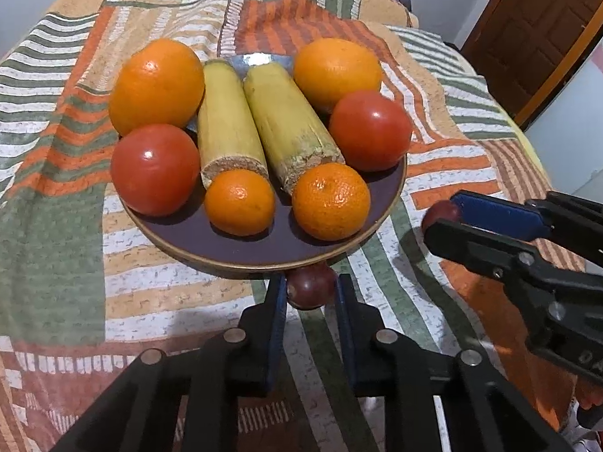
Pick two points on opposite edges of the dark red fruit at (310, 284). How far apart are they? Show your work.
True size ≈ 2.0 cm
Edge pixels: (306, 266), (317, 308)
Apparent size = √((317 − 306)² + (308 − 266)²) = 43 px
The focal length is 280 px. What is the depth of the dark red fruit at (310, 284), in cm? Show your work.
Depth = focal length × true size ÷ apparent size = 280 × 2.0 ÷ 43 = 13.0 cm
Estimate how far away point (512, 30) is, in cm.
121.8
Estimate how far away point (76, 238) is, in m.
0.12
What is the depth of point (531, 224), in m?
0.11
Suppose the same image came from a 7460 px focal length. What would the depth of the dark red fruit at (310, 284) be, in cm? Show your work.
Depth = focal length × true size ÷ apparent size = 7460 × 2.0 ÷ 43 = 347.0 cm
